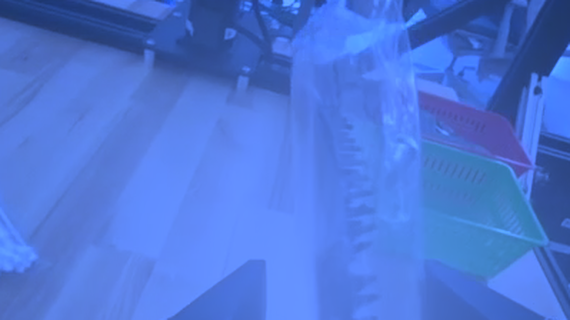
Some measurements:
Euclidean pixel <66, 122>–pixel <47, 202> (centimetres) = 11
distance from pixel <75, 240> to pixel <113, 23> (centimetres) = 35
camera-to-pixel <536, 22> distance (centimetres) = 50
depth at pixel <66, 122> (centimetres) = 41
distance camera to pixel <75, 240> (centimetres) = 30
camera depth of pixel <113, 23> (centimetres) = 57
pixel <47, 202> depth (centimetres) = 32
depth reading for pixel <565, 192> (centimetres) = 58
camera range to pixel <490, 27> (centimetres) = 274
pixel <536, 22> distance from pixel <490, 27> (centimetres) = 251
